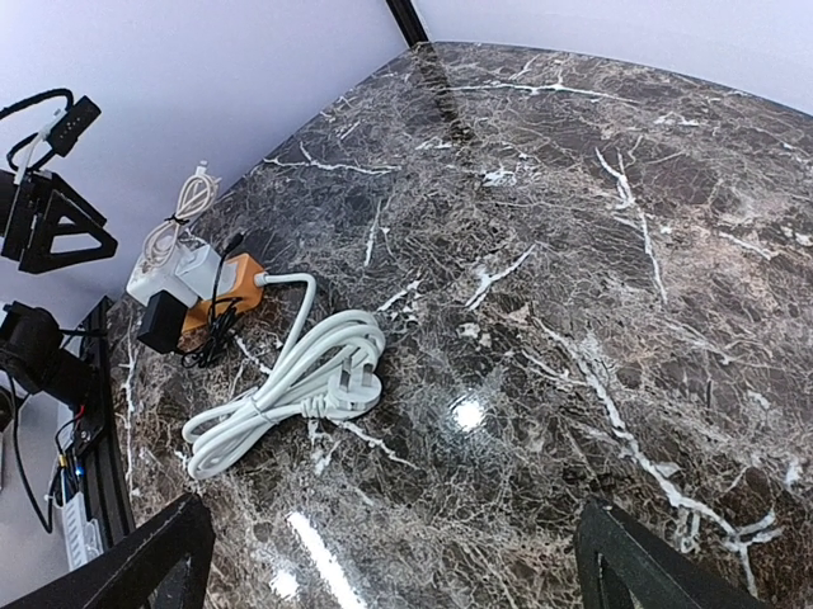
Operator: Would shoving the orange socket strip rightward bring it closer to the middle of the picture?
Robot: yes
Operator: Moving the orange socket strip and the plug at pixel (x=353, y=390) only sideways so that one eclipses the other as seen from the camera, which does the eclipsing, the orange socket strip or the plug?
Robot: the plug
Operator: If I widen the canvas only on the side opposite where the orange socket strip lies relative to the gripper, do I extend the left or right edge?
Robot: right
Operator: Suppose a sound pulse were emitted from the camera. Which would it hit later, the plug or the orange socket strip?
Robot: the orange socket strip
Operator: If paint floods the photo upward from the bottom, does the orange socket strip stay clear of it longer than the plug?
Robot: yes
